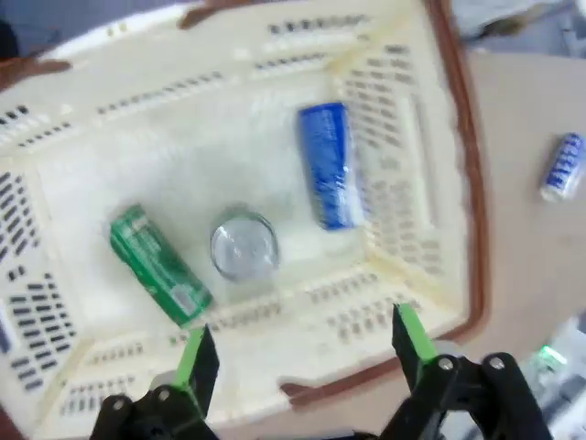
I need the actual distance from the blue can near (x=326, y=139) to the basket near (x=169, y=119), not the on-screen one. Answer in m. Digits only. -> 0.170
